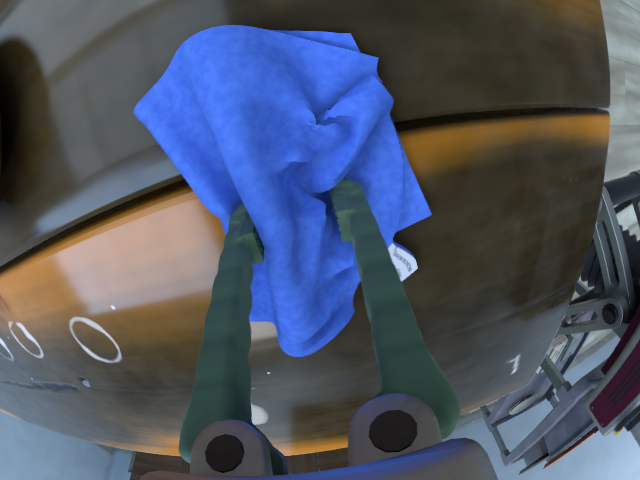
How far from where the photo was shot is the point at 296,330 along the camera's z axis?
16.9 cm

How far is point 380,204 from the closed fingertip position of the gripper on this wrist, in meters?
0.05

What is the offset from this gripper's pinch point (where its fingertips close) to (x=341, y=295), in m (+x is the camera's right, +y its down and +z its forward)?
(0.029, 0.057, 0.022)

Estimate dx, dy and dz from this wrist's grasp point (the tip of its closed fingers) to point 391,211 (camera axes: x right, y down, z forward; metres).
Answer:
(0.060, 0.000, 0.008)

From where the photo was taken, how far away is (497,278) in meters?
0.23

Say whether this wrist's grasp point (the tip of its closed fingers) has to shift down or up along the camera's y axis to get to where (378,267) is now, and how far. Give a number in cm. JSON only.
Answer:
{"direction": "down", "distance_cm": 2.8}

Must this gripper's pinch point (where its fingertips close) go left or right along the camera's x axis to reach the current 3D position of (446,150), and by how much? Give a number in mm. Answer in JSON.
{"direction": "right", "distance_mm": 97}

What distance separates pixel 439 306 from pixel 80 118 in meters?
0.32

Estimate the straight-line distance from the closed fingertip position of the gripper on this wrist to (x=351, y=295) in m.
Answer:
0.08

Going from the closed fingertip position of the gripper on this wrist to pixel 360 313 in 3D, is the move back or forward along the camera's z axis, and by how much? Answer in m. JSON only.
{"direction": "forward", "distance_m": 0.057}

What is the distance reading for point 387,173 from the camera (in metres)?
0.17

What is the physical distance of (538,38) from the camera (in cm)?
12.7

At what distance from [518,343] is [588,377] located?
0.78 metres

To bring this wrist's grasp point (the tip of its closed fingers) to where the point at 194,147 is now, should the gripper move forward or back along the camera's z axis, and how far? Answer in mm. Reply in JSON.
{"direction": "back", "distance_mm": 25}

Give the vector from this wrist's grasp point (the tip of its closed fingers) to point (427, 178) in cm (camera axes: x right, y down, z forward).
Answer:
(8.5, -2.3, 0.5)

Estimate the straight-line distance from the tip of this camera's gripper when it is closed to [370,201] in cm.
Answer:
4.6

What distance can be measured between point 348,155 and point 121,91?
0.15 m

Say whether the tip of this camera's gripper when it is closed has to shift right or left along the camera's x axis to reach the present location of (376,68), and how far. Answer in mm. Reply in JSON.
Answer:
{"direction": "right", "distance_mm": 45}

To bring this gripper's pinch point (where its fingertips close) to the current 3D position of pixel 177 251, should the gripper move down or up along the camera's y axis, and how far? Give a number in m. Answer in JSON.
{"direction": "down", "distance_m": 0.026}

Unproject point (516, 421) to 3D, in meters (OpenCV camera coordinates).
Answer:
(1.909, 1.764, 1.889)
